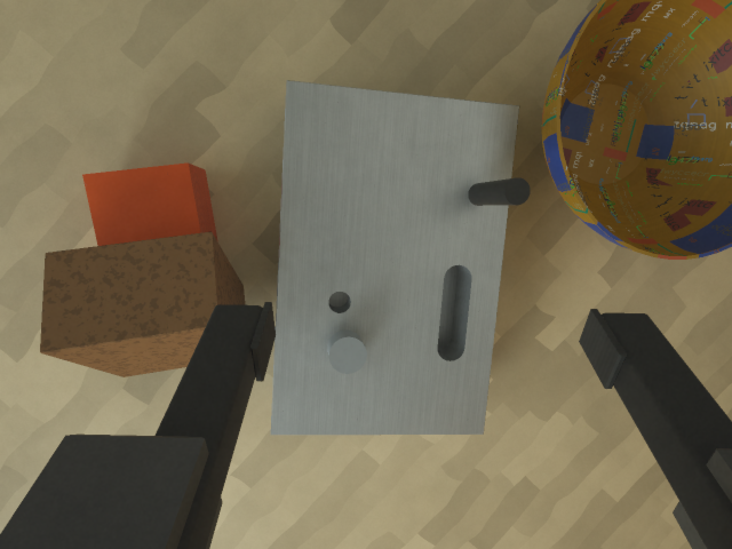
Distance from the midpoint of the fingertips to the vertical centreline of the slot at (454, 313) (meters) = 0.063 m
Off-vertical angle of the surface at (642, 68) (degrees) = 43 degrees
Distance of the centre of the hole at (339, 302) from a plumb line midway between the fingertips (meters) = 0.025 m
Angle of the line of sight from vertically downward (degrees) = 11 degrees
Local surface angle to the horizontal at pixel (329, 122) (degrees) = 0 degrees
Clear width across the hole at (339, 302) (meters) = 0.012 m
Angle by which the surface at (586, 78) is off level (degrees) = 45 degrees
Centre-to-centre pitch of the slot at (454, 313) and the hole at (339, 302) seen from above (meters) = 0.064 m
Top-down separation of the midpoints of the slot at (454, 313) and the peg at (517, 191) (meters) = 0.066 m
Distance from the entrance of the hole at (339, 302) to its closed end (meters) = 0.016 m
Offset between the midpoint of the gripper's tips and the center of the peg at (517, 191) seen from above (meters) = 0.074 m
